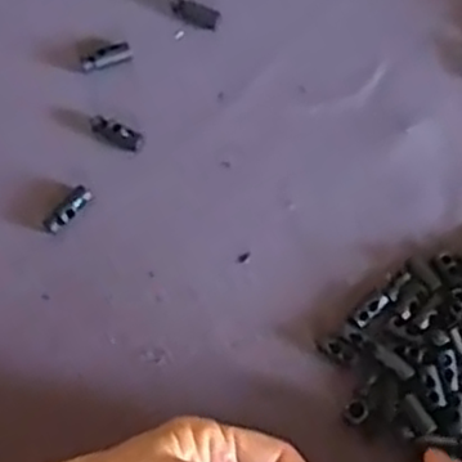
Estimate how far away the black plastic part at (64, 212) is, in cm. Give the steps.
Edge pixels: (87, 188), (46, 231)
Real span ≈ 2.7 cm
Span in the image = √((87 − 46)² + (231 − 188)²) = 59 px
Focal length ≈ 880 px
Distance = focal length × real span / span in the image = 880 × 2.7 / 59 = 40.3 cm
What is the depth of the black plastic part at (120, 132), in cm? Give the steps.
Edge pixels: (90, 121), (141, 147)
Real span ≈ 2.7 cm
Span in the image = √((141 − 90)² + (147 − 121)²) = 57 px
Distance = focal length × real span / span in the image = 880 × 2.7 / 57 = 41.7 cm
